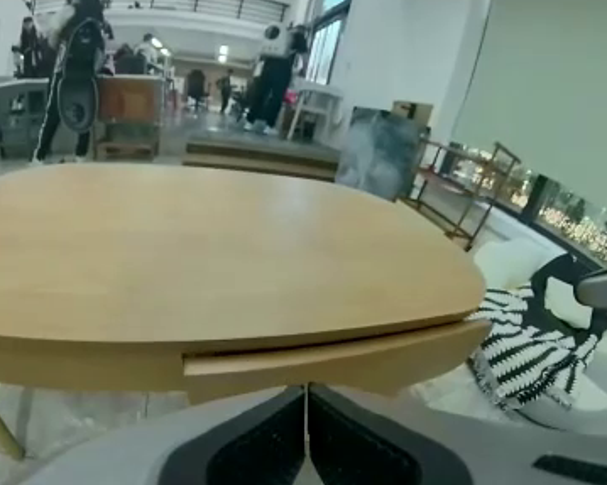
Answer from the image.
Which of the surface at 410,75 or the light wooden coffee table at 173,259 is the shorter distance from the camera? The light wooden coffee table at 173,259.
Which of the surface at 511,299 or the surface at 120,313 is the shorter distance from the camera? The surface at 120,313.
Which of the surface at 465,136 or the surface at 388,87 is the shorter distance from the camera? The surface at 465,136.
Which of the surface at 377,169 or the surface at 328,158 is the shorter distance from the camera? The surface at 377,169.
